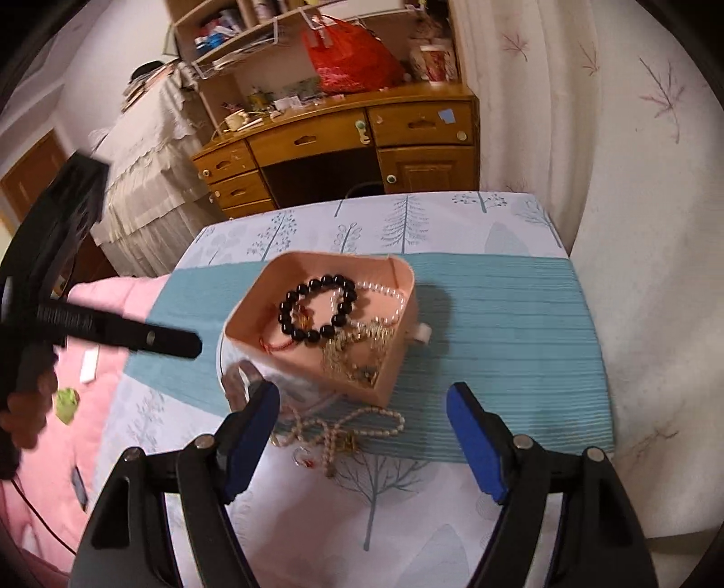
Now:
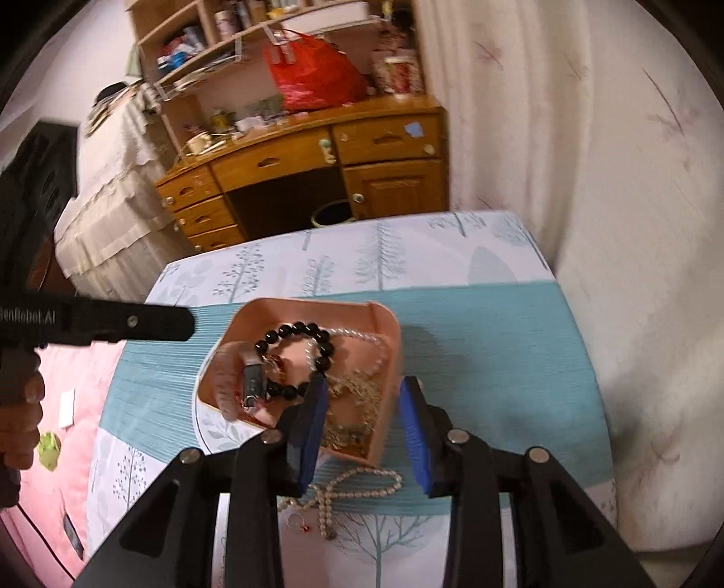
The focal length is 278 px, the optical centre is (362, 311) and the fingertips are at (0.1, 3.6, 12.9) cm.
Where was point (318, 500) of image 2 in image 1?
[324, 436]
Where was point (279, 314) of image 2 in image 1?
[309, 267]
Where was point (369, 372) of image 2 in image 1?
[386, 320]
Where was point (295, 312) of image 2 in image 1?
[323, 266]
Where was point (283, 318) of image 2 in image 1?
[312, 271]
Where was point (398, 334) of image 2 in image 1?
[413, 287]
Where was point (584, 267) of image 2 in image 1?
[593, 245]
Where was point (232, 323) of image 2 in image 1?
[264, 273]
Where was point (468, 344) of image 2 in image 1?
[480, 305]
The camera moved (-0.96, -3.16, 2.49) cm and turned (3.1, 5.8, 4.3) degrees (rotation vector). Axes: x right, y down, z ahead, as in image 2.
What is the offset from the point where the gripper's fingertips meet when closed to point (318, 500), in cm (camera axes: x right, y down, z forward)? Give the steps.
Same point in image 1: (324, 436)
Lens distortion: too large to triangulate
Depth ≈ 18.7 cm
Right of the camera ≈ -3.7 cm
Down from the camera ≈ 15.5 cm
From the fingertips = (right, down, depth) - fingertips = (-3.7, 15.5, 18.7) - (0.1, 3.6, 12.9) = (-3.8, 11.9, 5.8) cm
Between the fingers? no
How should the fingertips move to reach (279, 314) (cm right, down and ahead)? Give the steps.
Same point in image 1: (309, 267)
Lens distortion: small
Without the rotation = (309, 267) rotated by (-3.1, -5.8, -4.3) degrees = (277, 287)
Disparity in y = 287 - 314 = -27 px
Pixels from centre = 287 - 311 = -24 px
Depth = (focal length · move down - pixels from centre · move ahead) / disparity = (278 · (-3.16) - (-24) · 2.49) / (-27) = (-878.48 - (-59.76)) / (-27) = -818.72 / (-27) = 30.3 cm
Right of the camera ≈ -9.4 cm
Down from the camera ≈ 0.3 cm
From the fingertips = (right, down, depth) - fingertips = (-9.4, 0.3, 30.3) - (0.1, 3.6, 12.9) = (-9.5, -3.3, 17.4) cm
Between the fingers? no
